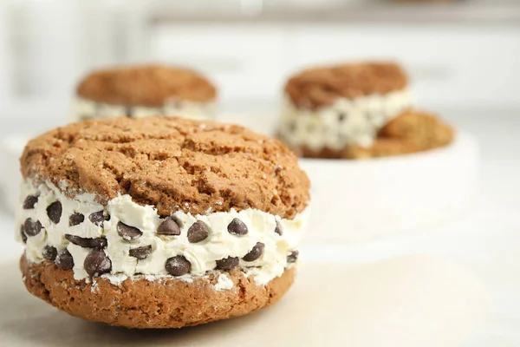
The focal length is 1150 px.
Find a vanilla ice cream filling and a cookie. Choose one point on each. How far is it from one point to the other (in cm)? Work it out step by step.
Vanilla ice cream filling: at (157, 242), depth ~ 28.8 cm
Cookie: at (159, 220), depth ~ 28.9 cm
Difference in the image plane ~ 0.5 cm
Depth difference = 28.9 - 28.8 = 0.1 cm
Total distance = sqrt(difference in the image plane**2 + depth difference**2) = sqrt(0.5**2 + 0.1**2) = 0.5 cm
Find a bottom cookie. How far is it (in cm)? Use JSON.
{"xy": [152, 297], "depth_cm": 28.9}
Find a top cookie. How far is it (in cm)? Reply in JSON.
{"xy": [172, 166], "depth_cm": 29.8}
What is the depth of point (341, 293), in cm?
33.3
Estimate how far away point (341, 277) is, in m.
0.348
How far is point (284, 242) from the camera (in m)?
0.307
